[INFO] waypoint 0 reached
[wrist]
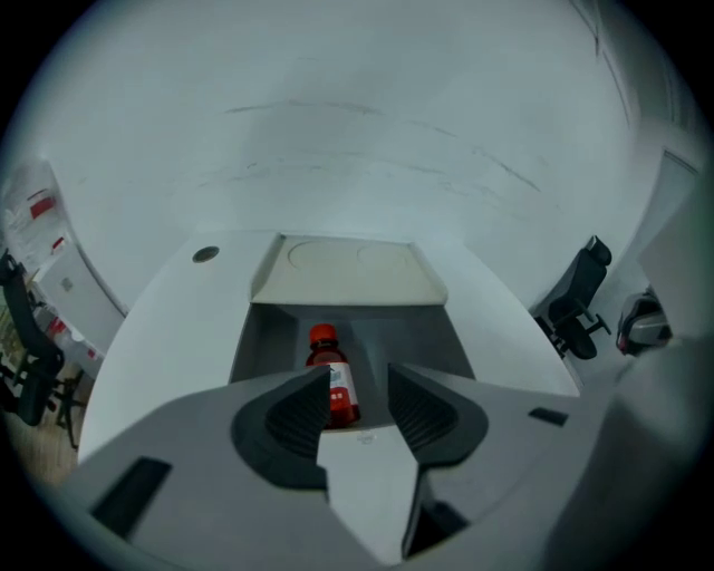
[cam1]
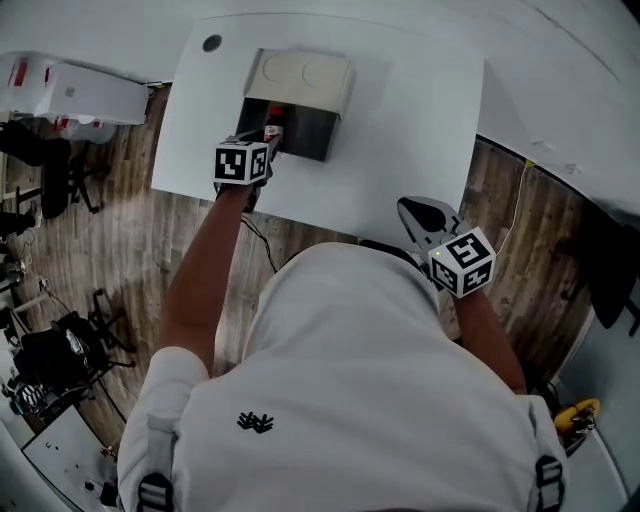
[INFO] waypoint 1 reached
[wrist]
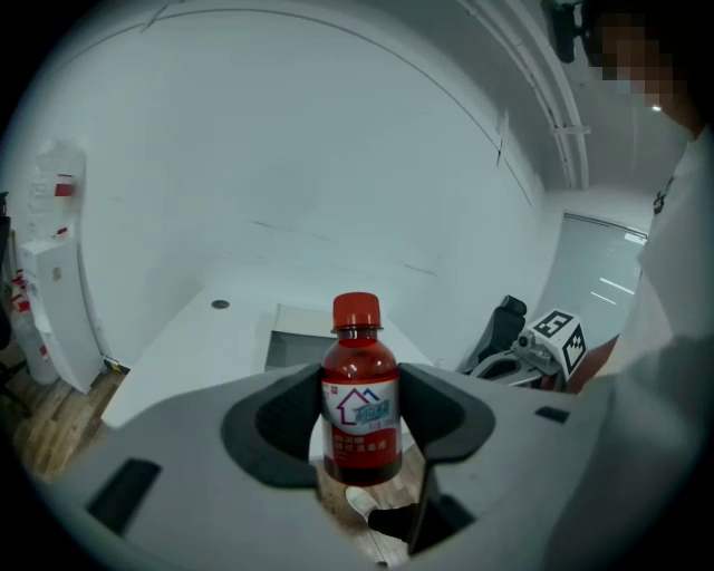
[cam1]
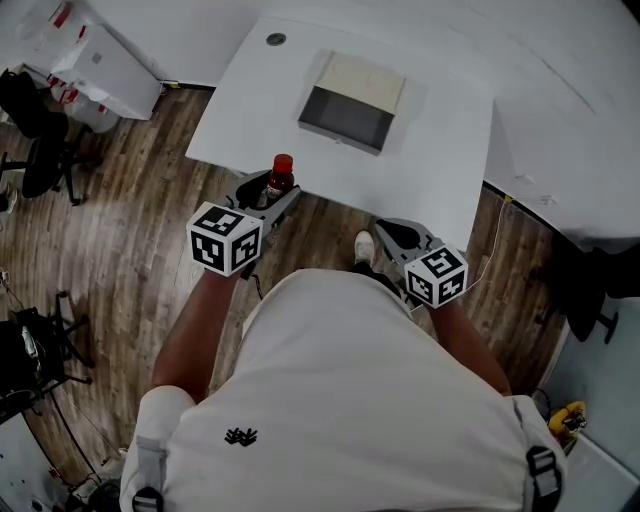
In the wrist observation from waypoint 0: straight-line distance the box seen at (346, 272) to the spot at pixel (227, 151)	37.9 centimetres
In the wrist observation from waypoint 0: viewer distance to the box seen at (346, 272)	19.2 centimetres
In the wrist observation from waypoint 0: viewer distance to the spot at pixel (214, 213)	31.8 centimetres
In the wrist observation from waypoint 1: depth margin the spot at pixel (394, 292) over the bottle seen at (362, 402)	78.1 centimetres
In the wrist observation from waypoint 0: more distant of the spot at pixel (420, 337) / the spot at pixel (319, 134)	The spot at pixel (319, 134)
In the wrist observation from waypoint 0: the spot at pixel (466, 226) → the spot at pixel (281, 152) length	56.0 centimetres
